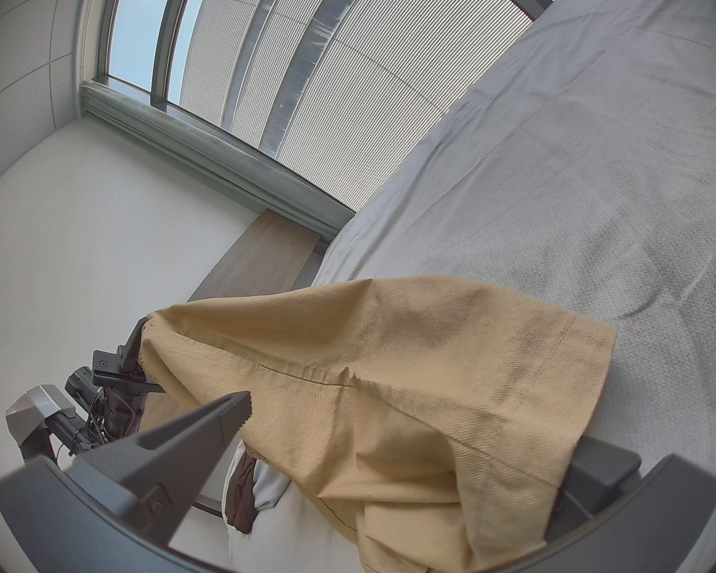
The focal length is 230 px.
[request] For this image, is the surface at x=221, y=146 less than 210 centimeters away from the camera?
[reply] yes
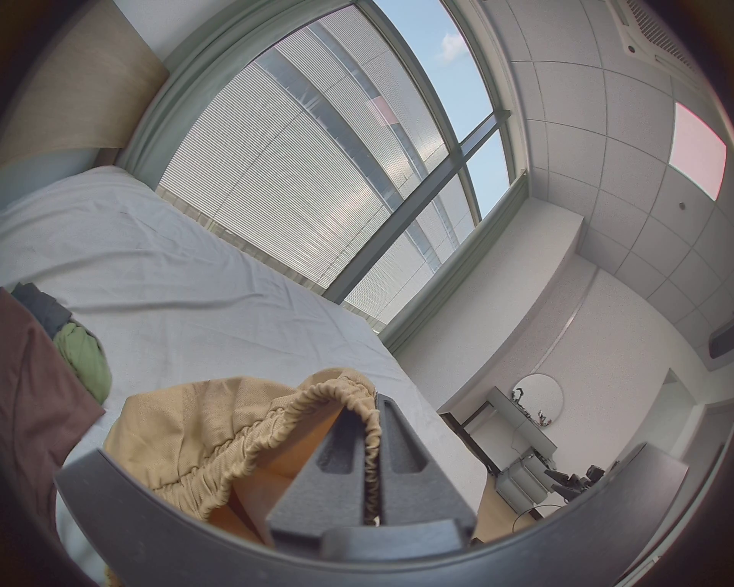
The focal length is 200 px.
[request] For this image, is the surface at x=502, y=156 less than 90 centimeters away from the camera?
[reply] no
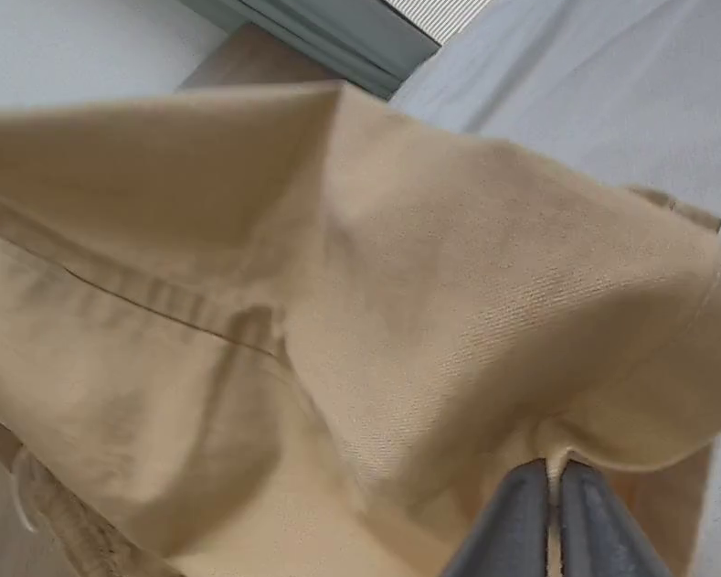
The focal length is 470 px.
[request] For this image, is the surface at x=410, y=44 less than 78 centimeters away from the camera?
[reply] no
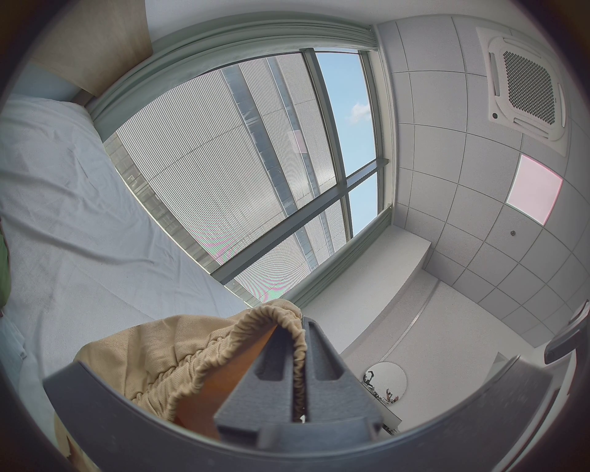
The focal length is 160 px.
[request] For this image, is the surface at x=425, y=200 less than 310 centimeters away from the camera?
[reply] yes
